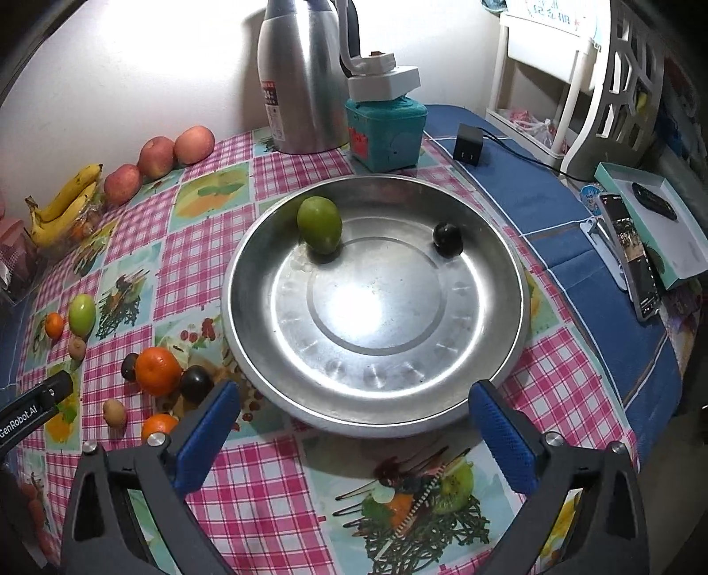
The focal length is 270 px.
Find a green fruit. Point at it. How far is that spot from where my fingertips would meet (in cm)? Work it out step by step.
Where the fingertips would meet: at (355, 379), depth ≈ 12.9 cm
Green fruit: at (320, 224), depth ≈ 22.0 cm
Ahead = object depth - fingertip depth = 22.0 - 12.9 = 9.1 cm
Right of the fingertips ≈ -2.9 cm
Down from the fingertips ≈ -10.3 cm
Distance = √(ahead² + right² + down²) = √(9.1² + (-2.9)² + (-10.3)²) = 14.0 cm
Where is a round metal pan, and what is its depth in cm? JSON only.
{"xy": [376, 398], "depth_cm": 17.4}
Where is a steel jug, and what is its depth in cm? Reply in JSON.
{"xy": [301, 75], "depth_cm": 24.3}
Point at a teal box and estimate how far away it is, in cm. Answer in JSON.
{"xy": [385, 133], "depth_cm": 25.2}
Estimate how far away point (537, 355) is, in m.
0.182
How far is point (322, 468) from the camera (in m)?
0.150
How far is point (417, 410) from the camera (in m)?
0.154
